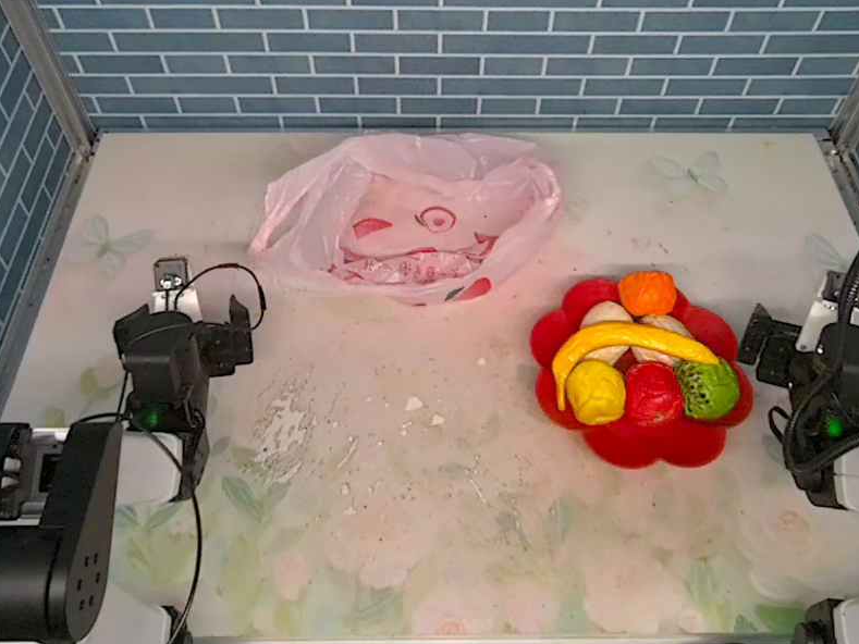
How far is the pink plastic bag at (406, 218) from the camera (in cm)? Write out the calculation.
Endpoints: (259, 210), (554, 225)
Physical size ≈ 34.0 cm
Apparent size = √((554 − 259)² + (225 − 210)²) = 295 px
Focal length ≈ 800 px
Depth = focal length × physical size ÷ apparent size = 800 × 34.0 ÷ 295 = 92.2 cm
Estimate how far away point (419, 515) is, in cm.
87.5
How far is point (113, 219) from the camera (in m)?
1.130
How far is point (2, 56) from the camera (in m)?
1.063
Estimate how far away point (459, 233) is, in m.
1.118
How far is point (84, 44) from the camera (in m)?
1.145
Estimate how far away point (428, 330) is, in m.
1.021
